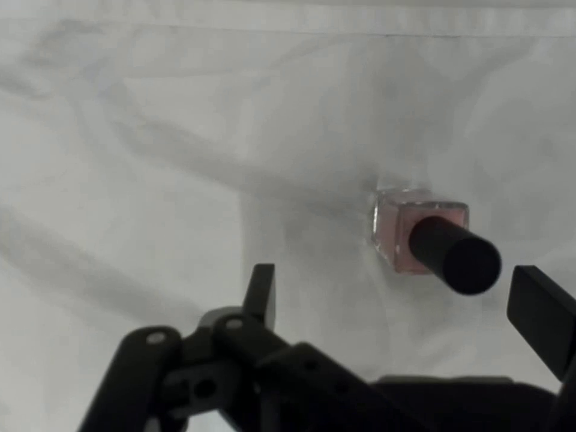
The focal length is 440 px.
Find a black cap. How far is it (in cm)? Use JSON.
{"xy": [456, 254], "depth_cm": 12.7}
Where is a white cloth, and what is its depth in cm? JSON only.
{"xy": [168, 137], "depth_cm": 19.3}
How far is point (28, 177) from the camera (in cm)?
19.3
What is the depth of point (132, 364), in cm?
9.8
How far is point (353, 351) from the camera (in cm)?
21.9
